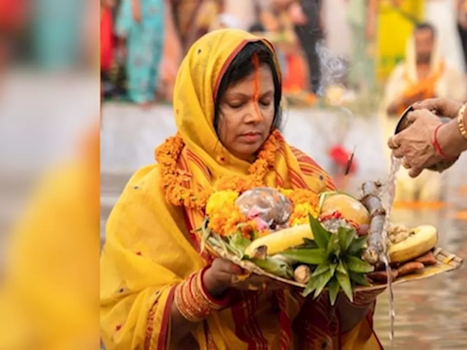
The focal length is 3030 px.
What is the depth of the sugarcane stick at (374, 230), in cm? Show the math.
Edge pixels: (372, 181), (376, 266)
Real size ≈ 14.9 cm
Size in pixels = √((376 - 372)² + (266 - 181)²) = 85 px
Distance = focal length × real size / size in pixels = 3030 × 14.9 / 85 = 531.1 cm
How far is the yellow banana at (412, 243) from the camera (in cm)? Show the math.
Edge pixels: (389, 255), (437, 231)
Real size ≈ 9.4 cm
Size in pixels = √((437 - 389)² + (255 - 231)²) = 54 px
Distance = focal length × real size / size in pixels = 3030 × 9.4 / 54 = 527.4 cm
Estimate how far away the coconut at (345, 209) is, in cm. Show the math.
Edge pixels: (320, 202), (370, 218)
Real size ≈ 9.2 cm
Size in pixels = √((370 - 320)² + (218 - 202)²) = 52 px
Distance = focal length × real size / size in pixels = 3030 × 9.2 / 52 = 536.1 cm
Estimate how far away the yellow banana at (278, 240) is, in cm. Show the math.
Edge pixels: (244, 254), (311, 230)
Real size ≈ 12.1 cm
Size in pixels = √((311 - 244)² + (254 - 230)²) = 71 px
Distance = focal length × real size / size in pixels = 3030 × 12.1 / 71 = 516.4 cm
